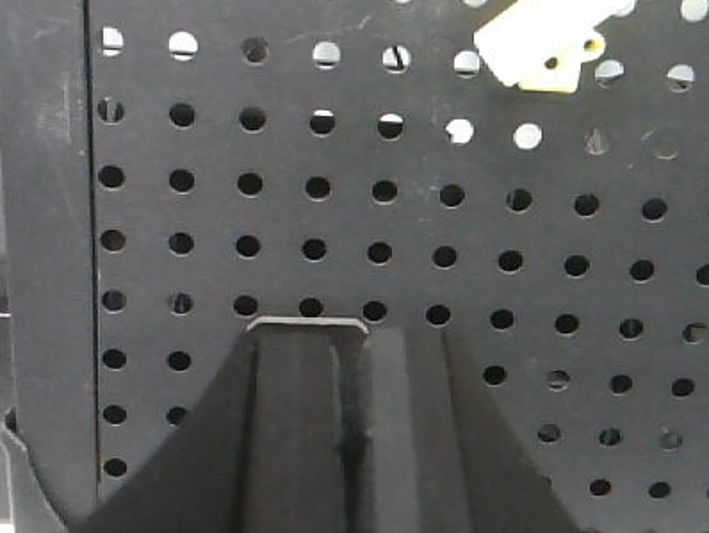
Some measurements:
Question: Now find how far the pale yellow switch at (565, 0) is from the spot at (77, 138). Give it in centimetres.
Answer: 10.8cm

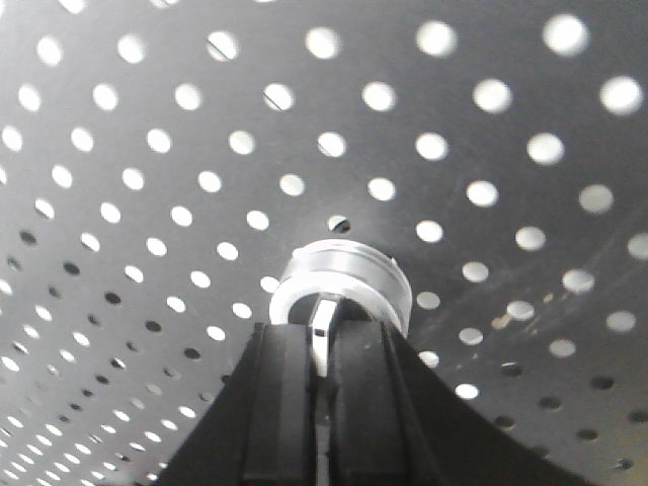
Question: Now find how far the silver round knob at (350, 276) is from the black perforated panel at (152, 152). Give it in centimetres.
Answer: 6.4cm

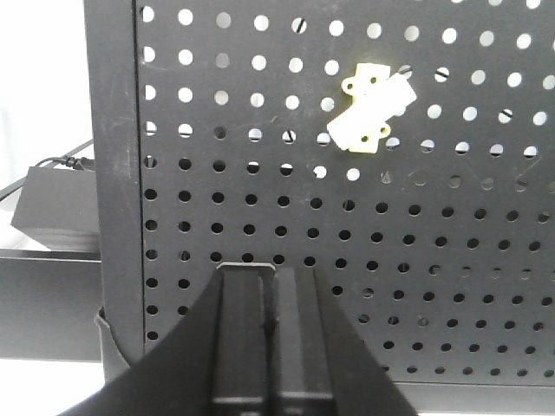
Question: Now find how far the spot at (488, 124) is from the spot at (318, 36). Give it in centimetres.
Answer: 8.4cm

